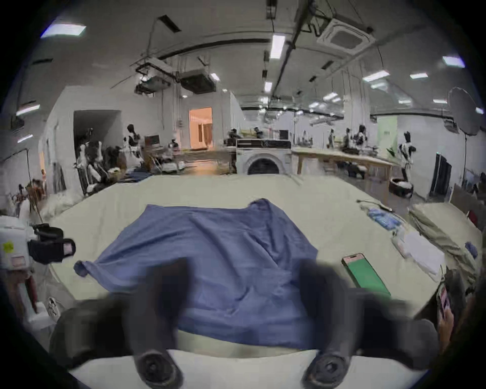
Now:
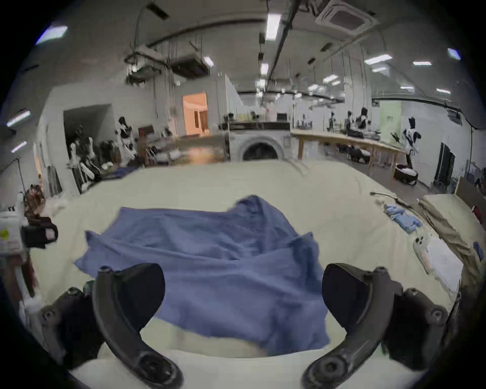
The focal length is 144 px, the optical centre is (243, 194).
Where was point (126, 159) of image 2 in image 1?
[132, 165]
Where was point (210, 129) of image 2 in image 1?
[214, 144]
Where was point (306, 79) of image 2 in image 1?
[307, 96]
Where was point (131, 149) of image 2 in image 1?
[138, 156]
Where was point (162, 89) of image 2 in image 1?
[170, 101]
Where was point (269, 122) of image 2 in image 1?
[272, 140]
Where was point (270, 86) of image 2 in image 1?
[273, 103]
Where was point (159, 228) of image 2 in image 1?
[190, 219]
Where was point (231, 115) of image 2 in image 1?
[234, 130]
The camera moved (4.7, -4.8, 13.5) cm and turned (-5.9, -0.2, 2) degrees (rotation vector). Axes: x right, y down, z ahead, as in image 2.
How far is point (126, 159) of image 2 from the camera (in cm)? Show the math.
In image 1: (132, 165)
Lens distortion: too large to triangulate
Estimated depth: about 295.3 cm
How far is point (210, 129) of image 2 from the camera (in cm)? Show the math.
In image 1: (214, 144)
Lens distortion: too large to triangulate
Estimated depth: about 581.0 cm
